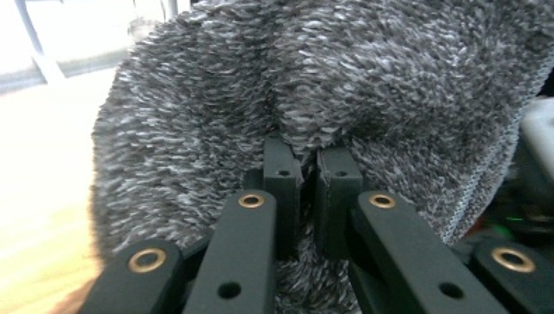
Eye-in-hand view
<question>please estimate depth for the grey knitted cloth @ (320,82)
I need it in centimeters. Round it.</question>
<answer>about 10 centimeters</answer>
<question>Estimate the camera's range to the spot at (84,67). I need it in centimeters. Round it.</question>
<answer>about 155 centimeters</answer>
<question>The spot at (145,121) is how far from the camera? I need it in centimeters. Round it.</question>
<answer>about 11 centimeters</answer>
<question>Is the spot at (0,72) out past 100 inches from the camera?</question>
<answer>no</answer>
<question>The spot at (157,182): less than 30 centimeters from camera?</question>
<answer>yes</answer>
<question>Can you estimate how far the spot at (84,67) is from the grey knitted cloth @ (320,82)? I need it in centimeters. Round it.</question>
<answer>about 181 centimeters</answer>
